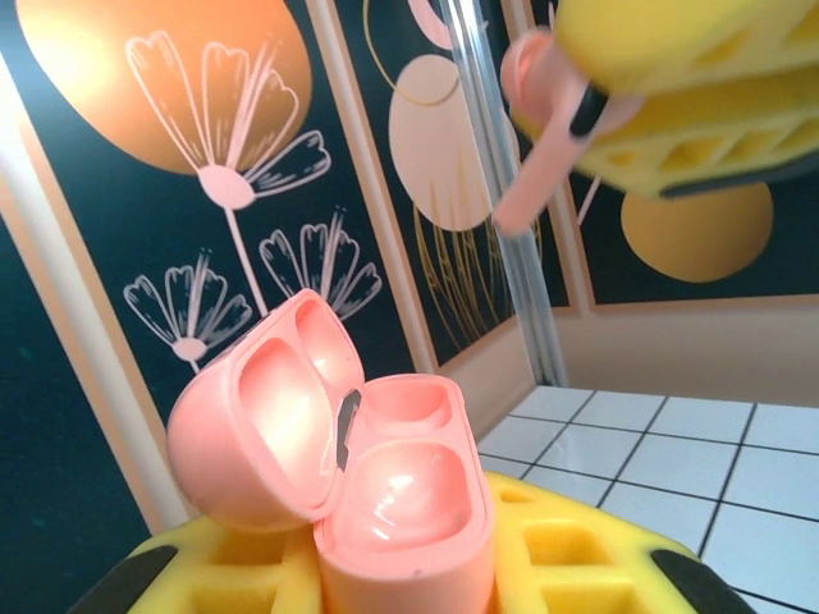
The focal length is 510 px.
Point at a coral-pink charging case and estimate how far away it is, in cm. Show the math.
Location: (283, 441)
Edges: (216, 360), (493, 577)
Apparent size = sqrt((493 - 216)^2 + (577 - 360)^2) = 352 px
Physical size ≈ 4.0 cm
Distance from the camera = focal length * physical size / apparent size = 510 * 4.0 / 352 = 5.8 cm
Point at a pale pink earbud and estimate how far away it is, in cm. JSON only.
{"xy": [541, 82], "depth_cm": 7.4}
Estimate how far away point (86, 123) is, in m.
0.41
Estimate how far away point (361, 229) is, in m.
0.61
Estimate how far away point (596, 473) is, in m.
0.56
